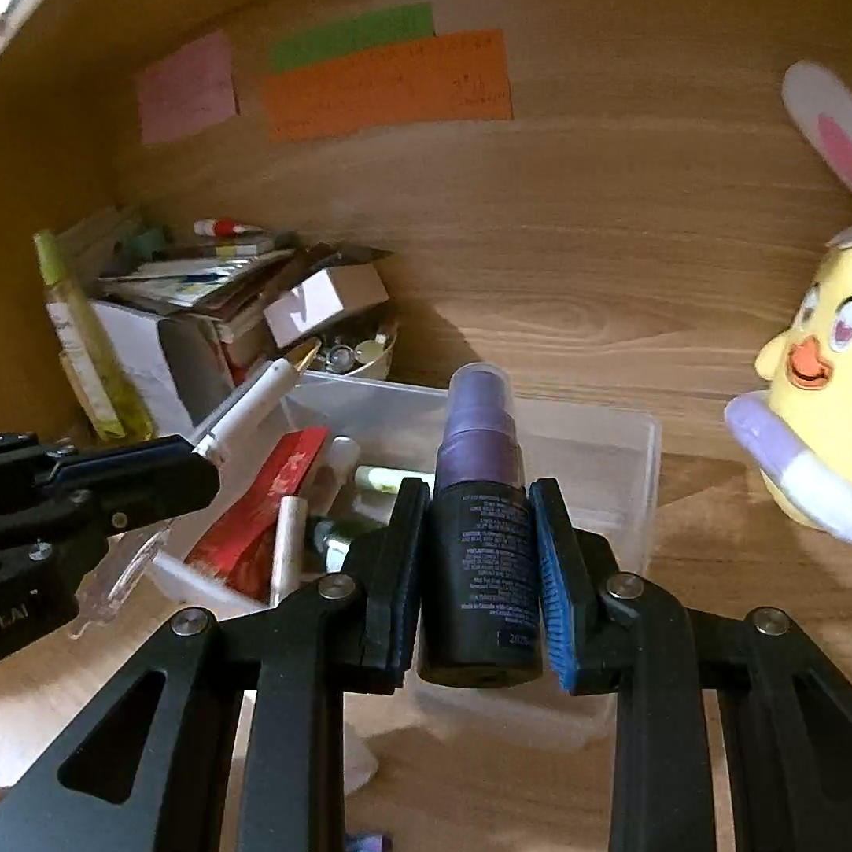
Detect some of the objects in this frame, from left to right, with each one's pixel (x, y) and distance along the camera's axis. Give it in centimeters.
- yellow liquid bottle: [116, 410]; 34.4 cm
- pink sticky note: [189, 90]; 33.8 cm
- red packet: [236, 550]; 22.7 cm
- white tube: [237, 424]; 15.2 cm
- white tube: [289, 543]; 23.4 cm
- small white box: [328, 296]; 33.3 cm
- white tube: [340, 458]; 31.0 cm
- white tube: [388, 481]; 30.0 cm
- green paper note: [401, 23]; 27.1 cm
- orange paper note: [459, 75]; 28.5 cm
- clear plastic bin: [605, 461]; 26.2 cm

